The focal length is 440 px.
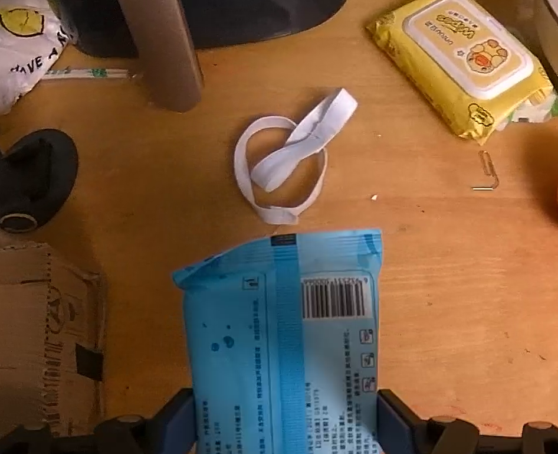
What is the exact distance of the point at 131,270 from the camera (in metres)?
0.293

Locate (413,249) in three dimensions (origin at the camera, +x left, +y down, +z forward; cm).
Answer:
(-9.0, 1.4, 28.5)

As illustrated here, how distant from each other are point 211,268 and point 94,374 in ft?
0.559

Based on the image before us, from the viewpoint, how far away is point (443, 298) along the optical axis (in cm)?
27.3

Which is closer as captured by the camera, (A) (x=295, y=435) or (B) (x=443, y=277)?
(A) (x=295, y=435)

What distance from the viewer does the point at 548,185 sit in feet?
0.967

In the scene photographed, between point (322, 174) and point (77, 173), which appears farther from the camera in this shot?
point (77, 173)

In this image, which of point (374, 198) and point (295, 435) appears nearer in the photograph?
point (295, 435)

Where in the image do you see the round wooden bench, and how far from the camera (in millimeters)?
[522,355], 256 millimeters

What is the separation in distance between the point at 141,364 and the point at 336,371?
0.186 m

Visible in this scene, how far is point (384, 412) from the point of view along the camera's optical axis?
11.8 cm

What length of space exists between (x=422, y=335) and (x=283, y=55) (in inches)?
9.53

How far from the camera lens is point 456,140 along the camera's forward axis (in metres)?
0.311

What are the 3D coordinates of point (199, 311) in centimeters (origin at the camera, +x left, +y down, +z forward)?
(2.5, 2.6, 13.5)

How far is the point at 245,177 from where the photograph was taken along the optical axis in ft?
0.984

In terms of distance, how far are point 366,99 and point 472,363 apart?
207 mm

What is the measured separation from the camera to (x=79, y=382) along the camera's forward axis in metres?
0.233

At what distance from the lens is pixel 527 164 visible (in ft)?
0.988
